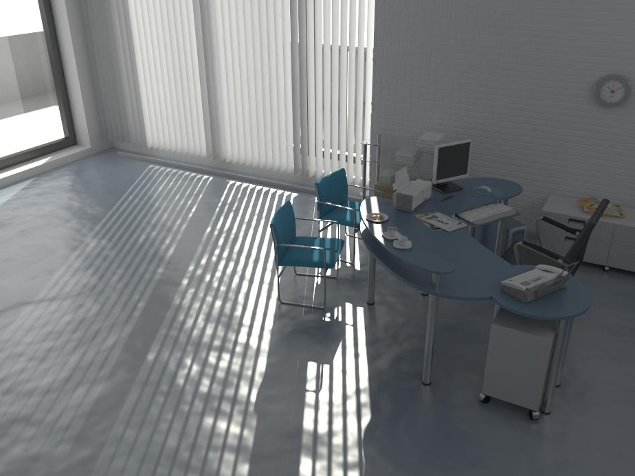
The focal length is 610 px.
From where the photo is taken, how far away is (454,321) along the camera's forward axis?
474 centimetres

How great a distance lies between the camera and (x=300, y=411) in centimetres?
385

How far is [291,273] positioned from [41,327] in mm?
2065

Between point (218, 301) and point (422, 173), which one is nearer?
point (218, 301)

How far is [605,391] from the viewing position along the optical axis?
399 cm

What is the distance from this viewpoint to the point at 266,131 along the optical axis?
7299 millimetres

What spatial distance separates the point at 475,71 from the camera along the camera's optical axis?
577cm

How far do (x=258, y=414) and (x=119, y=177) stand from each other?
482cm

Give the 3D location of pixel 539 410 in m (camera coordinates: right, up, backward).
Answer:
(1.41, -1.09, -3.83)

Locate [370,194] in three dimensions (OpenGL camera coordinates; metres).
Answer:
(0.56, 0.46, -6.38)

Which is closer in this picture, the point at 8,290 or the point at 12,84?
the point at 8,290

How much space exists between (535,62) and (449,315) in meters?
2.47

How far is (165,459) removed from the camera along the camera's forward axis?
138 inches

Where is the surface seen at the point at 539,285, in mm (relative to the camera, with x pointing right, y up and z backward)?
(1316, -281, -3597)

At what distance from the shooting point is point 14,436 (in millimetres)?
3684

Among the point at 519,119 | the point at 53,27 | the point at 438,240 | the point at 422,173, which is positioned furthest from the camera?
the point at 53,27

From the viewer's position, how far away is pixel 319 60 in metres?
6.64

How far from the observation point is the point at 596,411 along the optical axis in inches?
150

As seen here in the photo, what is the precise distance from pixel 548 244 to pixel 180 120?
4.76 meters

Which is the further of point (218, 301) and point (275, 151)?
point (275, 151)

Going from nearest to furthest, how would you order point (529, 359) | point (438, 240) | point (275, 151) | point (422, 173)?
point (529, 359), point (438, 240), point (422, 173), point (275, 151)

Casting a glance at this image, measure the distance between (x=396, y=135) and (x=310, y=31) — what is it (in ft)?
4.78

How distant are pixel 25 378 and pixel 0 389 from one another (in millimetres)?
164
